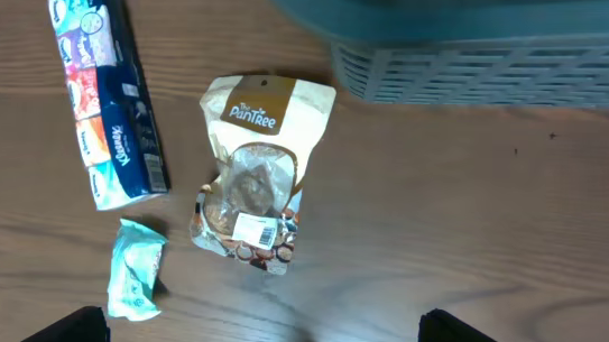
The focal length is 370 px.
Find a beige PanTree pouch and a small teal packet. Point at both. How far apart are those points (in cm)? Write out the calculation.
Beige PanTree pouch: at (267, 110), depth ≈ 38.9 cm
Small teal packet: at (140, 242), depth ≈ 42.4 cm
Difference across the image ≈ 20.7 cm
Depth difference = 42.4 - 38.9 = 3.5 cm
Total distance = √(difference across the image² + depth difference²) = √(20.7² + 3.5²) = 21.0 cm
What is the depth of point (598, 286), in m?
0.377
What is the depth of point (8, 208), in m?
0.507
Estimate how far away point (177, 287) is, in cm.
46.2
